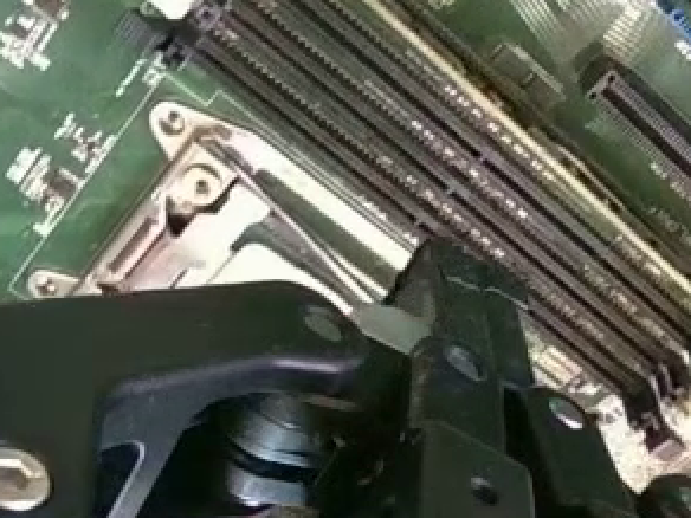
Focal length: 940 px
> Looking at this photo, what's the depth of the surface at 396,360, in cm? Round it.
About 12 centimetres
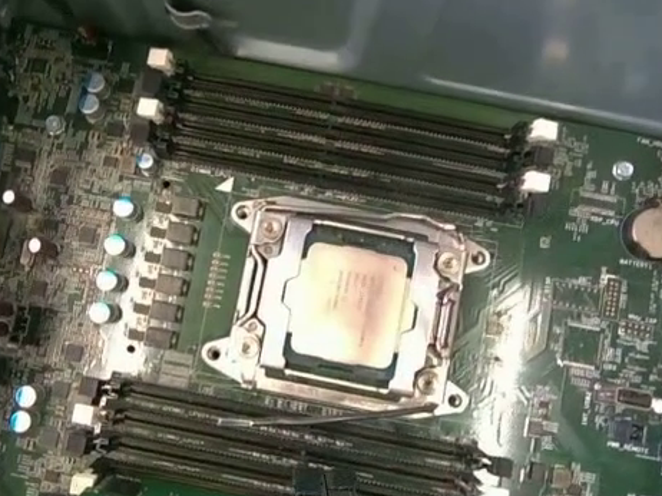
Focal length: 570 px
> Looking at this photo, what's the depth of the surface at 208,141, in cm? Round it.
About 23 centimetres
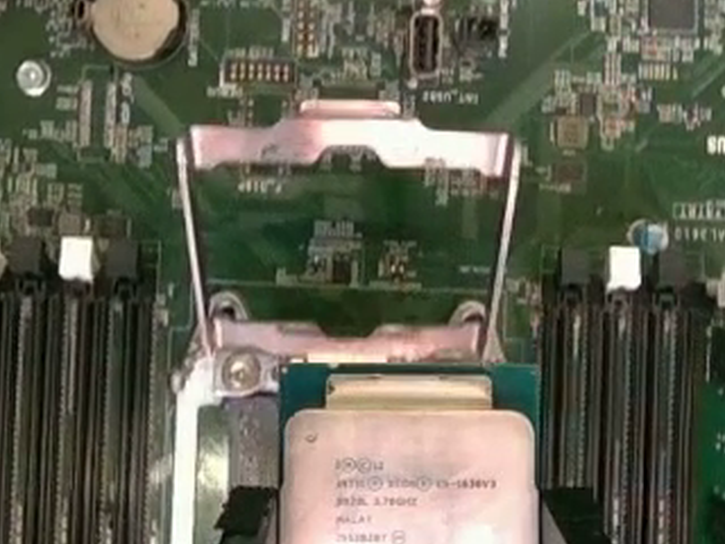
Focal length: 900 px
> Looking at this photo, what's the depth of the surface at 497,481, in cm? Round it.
About 16 centimetres
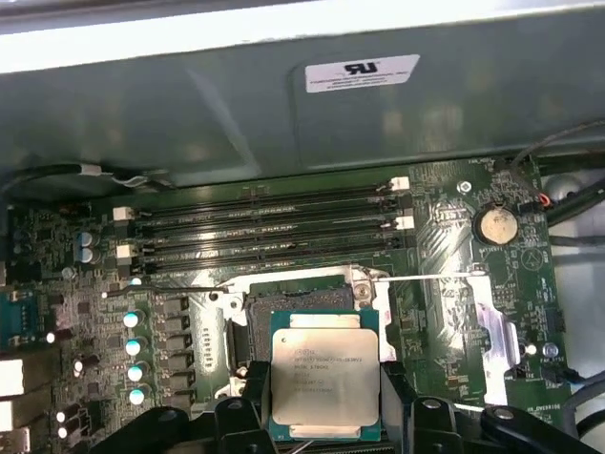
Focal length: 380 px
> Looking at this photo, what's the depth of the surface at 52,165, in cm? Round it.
About 16 centimetres
